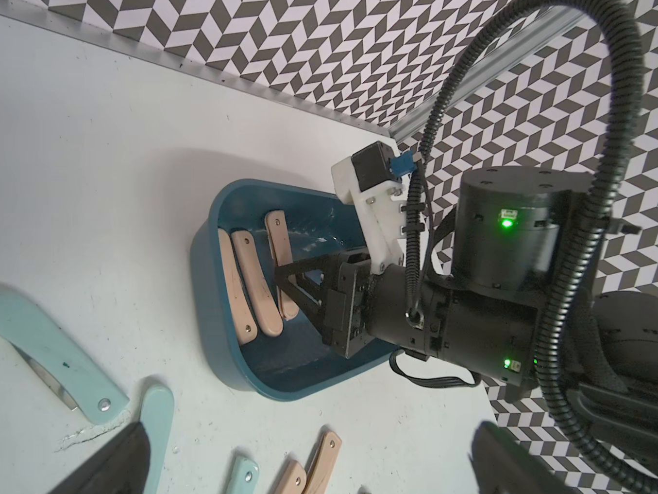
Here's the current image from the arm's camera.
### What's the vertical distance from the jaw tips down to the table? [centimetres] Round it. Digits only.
18

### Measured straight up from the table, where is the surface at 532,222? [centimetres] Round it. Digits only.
23

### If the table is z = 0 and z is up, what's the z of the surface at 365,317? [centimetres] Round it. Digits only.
11

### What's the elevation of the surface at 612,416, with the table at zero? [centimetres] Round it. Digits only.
23

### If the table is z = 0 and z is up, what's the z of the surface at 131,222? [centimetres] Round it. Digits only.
0

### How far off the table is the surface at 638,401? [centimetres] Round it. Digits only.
24

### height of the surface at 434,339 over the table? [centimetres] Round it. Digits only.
15

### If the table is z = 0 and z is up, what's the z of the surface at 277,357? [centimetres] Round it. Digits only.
0

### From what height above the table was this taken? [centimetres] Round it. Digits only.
26

